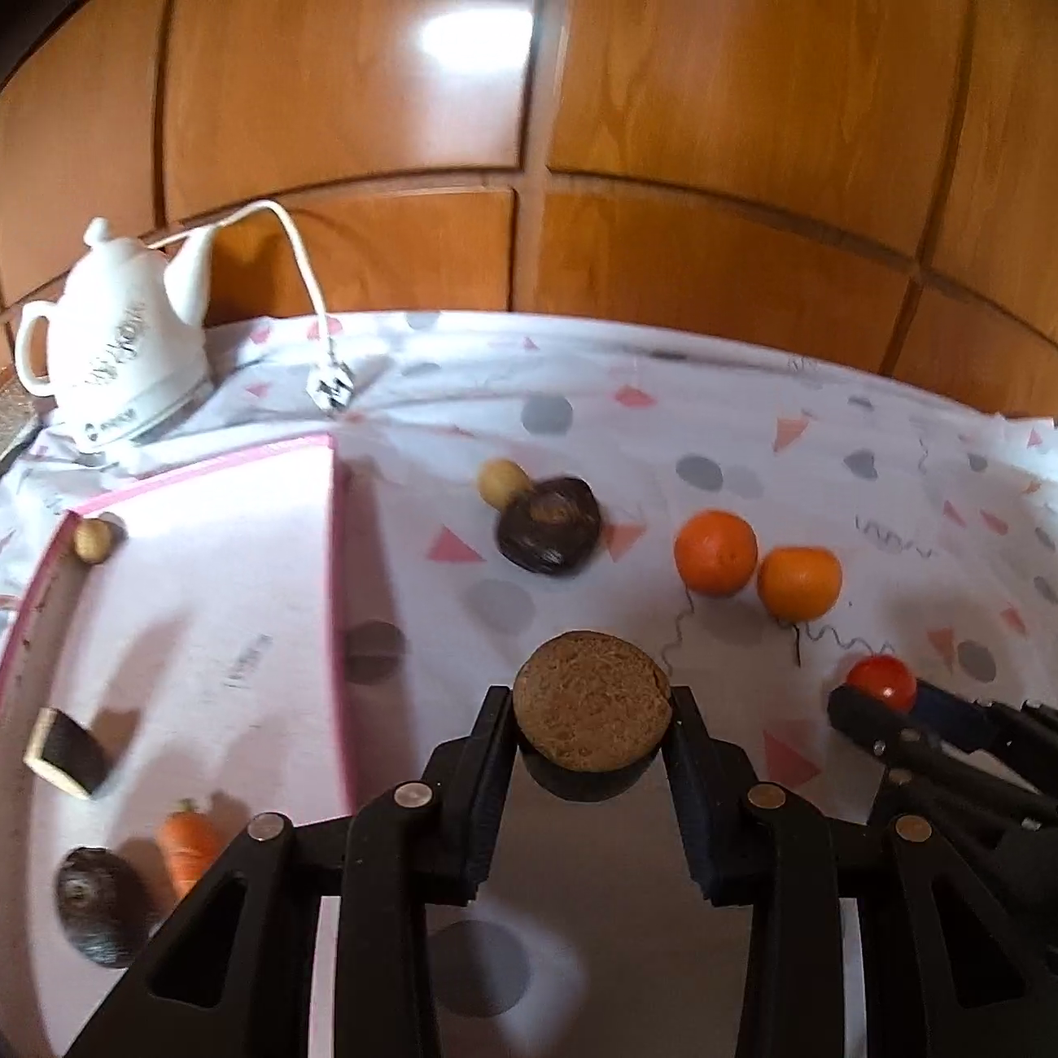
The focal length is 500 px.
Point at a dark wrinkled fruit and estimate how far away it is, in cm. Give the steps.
Position in the image: (548, 531)
Endpoints: (497, 526), (601, 526)
Size in the image = 601 − 497 = 104 px
Real size ≈ 4.6 cm
Distance from the camera = focal length × real size / size in the image = 500 × 4.6 / 104 = 22.1 cm
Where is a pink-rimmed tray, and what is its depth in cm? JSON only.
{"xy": [194, 648], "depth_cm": 16.2}
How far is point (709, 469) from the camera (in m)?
0.303
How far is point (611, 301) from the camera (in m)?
0.403
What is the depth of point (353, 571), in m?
0.205
